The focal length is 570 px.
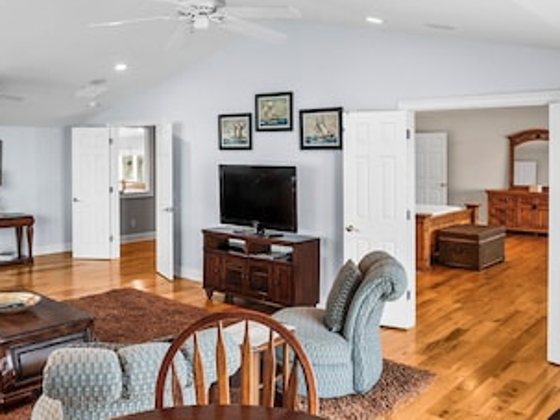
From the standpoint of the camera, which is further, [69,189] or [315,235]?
[69,189]

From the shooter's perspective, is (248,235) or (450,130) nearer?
(248,235)

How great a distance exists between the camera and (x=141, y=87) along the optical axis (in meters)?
7.32

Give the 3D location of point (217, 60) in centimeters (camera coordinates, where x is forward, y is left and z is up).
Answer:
(662, 76, 181)

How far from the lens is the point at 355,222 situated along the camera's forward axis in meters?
5.51

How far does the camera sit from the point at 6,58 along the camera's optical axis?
5.35 meters

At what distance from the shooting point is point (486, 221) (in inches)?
412

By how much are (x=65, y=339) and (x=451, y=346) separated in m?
2.97

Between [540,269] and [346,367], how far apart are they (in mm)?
4792

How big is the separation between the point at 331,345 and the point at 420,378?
863 mm

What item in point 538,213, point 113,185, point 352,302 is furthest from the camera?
point 538,213

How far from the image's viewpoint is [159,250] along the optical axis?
7210mm

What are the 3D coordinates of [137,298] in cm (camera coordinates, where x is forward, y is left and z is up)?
(596, 151, -91)

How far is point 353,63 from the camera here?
5.52 m

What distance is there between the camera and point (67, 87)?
6.64 metres

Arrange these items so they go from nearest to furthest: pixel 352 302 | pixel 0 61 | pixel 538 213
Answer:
pixel 352 302 → pixel 0 61 → pixel 538 213

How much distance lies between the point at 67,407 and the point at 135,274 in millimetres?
4947

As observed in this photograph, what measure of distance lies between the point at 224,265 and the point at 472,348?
2.49m

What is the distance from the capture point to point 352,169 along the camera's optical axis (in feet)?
18.0

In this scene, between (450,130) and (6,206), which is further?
(450,130)

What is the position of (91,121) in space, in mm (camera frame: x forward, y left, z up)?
(8164, 2826, 1334)

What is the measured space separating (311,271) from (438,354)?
5.03ft

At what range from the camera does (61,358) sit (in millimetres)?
2251
